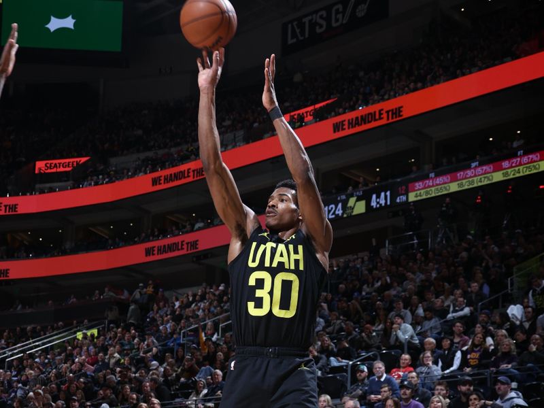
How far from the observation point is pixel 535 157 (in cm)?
2020

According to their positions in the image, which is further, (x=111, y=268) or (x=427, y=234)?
(x=111, y=268)

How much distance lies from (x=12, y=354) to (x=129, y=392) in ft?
46.4

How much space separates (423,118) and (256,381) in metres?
21.5

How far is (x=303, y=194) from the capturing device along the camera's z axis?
4387 millimetres

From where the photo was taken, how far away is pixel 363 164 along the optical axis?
95.1 feet

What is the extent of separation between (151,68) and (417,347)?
93.8 ft

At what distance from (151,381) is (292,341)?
10679 millimetres

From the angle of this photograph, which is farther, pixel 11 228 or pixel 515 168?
pixel 11 228

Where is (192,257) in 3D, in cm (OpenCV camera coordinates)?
(-303, 202, 3059)

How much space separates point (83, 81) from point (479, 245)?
27.3 metres

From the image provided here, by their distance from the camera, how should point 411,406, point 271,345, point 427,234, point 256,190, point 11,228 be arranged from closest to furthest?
1. point 271,345
2. point 411,406
3. point 427,234
4. point 256,190
5. point 11,228

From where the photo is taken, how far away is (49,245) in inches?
1499

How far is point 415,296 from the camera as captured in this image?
1474 cm

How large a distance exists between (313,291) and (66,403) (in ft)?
43.3

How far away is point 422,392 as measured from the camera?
33.6 feet

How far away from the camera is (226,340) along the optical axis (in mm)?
16562

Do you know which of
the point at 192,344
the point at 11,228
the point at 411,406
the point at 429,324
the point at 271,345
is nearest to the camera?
the point at 271,345

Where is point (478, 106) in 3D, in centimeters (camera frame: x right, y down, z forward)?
(621, -294, 2431)

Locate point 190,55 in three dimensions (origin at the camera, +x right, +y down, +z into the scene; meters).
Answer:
(-3.89, -7.05, 38.34)

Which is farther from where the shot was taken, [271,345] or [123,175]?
[123,175]

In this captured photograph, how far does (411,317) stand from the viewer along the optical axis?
557 inches

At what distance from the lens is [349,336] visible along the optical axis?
14172 millimetres
